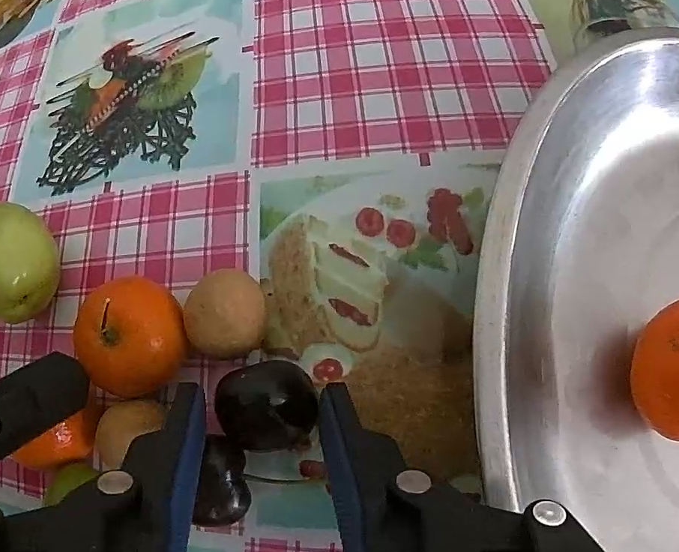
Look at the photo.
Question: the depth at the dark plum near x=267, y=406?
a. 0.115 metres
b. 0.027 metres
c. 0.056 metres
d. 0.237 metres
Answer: a

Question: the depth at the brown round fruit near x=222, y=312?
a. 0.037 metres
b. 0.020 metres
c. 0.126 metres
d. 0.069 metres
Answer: c

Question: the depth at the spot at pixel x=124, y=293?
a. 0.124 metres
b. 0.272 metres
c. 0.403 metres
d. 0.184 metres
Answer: a

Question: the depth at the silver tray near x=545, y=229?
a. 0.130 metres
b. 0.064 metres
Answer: a

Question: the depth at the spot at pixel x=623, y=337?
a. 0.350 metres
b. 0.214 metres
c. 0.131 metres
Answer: c

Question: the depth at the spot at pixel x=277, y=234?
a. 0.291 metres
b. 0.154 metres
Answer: b

